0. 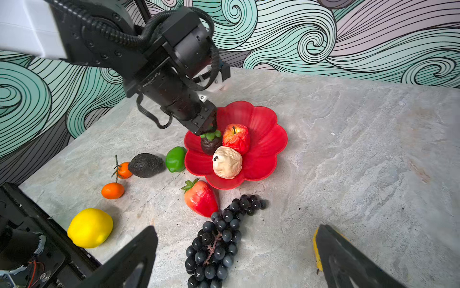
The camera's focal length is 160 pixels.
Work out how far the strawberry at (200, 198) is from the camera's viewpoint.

Approx. 0.324 m

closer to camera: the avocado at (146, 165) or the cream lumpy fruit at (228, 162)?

The cream lumpy fruit

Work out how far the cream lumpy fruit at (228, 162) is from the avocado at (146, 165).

Approx. 0.212 m

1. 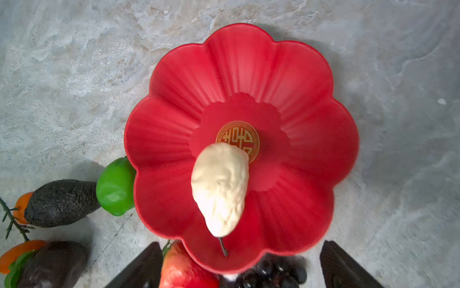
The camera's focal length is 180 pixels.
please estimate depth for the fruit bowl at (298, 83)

Approx. 0.215 m

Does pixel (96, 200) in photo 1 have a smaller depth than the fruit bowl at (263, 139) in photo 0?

Yes

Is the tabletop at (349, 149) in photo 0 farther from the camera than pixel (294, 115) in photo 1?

Yes

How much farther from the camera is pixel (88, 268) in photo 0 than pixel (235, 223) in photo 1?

0.127 m

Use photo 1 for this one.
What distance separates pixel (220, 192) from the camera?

Approx. 0.178 m

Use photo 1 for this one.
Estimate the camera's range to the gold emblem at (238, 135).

Approx. 0.250 m

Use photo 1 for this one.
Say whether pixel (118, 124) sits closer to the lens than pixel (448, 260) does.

No

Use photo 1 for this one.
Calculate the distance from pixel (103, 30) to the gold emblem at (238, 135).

Approx. 0.294 m

